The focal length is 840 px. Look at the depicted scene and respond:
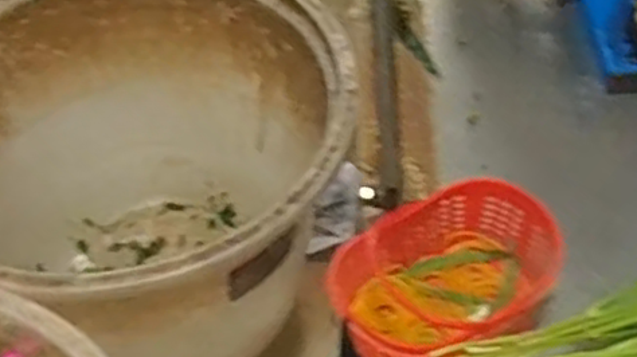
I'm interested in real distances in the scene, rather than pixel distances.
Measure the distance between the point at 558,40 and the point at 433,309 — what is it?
16.18 inches

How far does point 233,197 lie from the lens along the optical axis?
186.4 cm

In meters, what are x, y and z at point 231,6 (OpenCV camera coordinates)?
(-0.157, -0.313, 1.555)

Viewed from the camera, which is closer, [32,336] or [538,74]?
[538,74]

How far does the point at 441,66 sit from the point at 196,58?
2.564ft

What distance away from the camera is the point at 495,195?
2.446ft

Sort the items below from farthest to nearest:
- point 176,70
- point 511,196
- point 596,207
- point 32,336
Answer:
point 176,70, point 32,336, point 596,207, point 511,196

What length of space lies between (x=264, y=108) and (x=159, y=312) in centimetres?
56.0

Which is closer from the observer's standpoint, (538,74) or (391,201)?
(391,201)

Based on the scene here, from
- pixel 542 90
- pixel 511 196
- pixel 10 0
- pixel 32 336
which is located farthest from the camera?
pixel 10 0

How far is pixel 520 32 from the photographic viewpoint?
3.317ft

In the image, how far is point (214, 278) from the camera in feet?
3.918

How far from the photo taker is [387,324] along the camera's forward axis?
0.756 metres

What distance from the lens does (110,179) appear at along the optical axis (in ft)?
5.941

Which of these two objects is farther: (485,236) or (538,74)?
(538,74)

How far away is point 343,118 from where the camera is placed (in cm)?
123.7

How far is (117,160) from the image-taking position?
1.791 m

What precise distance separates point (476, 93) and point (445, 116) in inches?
1.99

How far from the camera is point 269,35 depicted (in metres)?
1.525

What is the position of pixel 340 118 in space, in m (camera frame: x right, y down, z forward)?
(0.033, -0.087, 1.240)

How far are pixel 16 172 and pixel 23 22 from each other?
1.179ft

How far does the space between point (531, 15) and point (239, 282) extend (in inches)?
22.30

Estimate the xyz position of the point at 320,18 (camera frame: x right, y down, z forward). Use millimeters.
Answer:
(4, -267, 1419)
